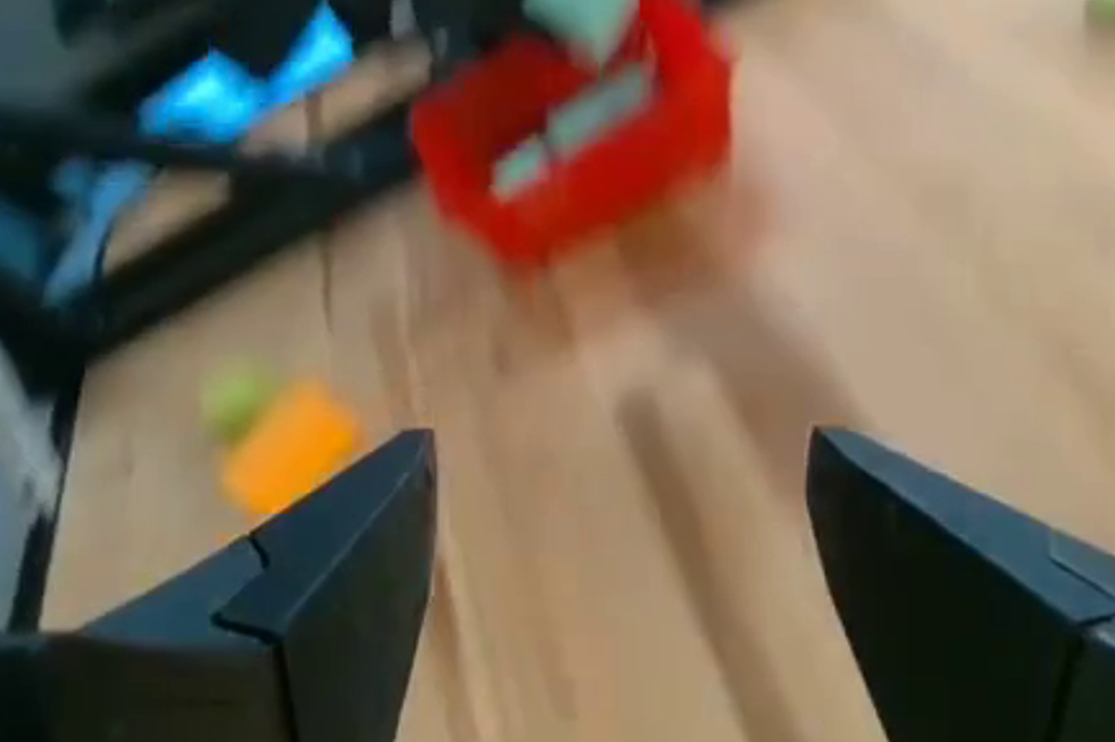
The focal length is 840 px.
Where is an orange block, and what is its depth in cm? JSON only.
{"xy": [294, 450], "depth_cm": 38.1}
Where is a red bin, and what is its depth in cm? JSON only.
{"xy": [481, 111], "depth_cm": 46.6}
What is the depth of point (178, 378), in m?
0.501
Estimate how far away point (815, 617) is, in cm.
27.2
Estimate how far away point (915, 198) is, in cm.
35.5
